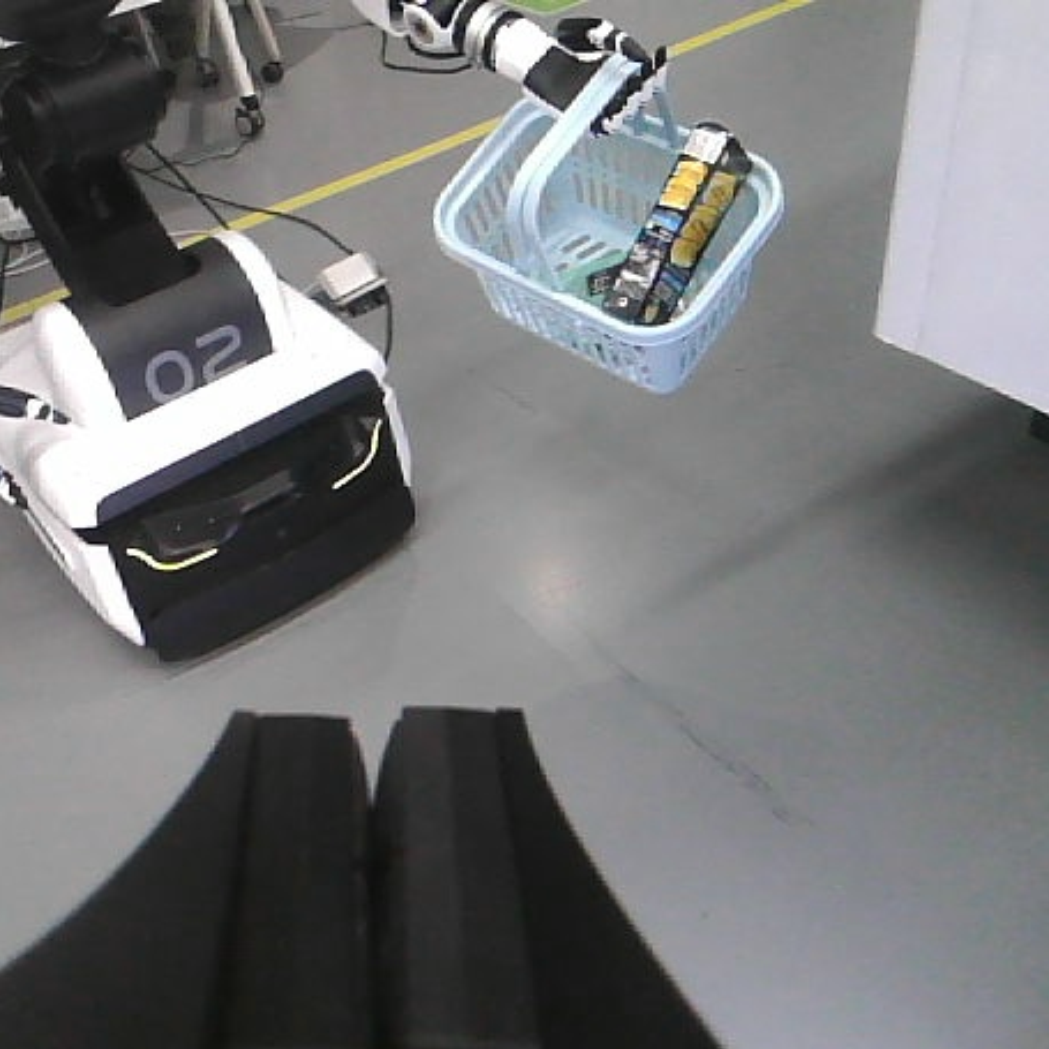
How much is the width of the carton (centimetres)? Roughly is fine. 6 centimetres
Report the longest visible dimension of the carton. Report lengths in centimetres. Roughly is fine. 19 centimetres
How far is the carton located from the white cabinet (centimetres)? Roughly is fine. 27 centimetres
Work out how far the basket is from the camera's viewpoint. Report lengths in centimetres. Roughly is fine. 107 centimetres
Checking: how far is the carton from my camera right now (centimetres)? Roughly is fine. 105 centimetres
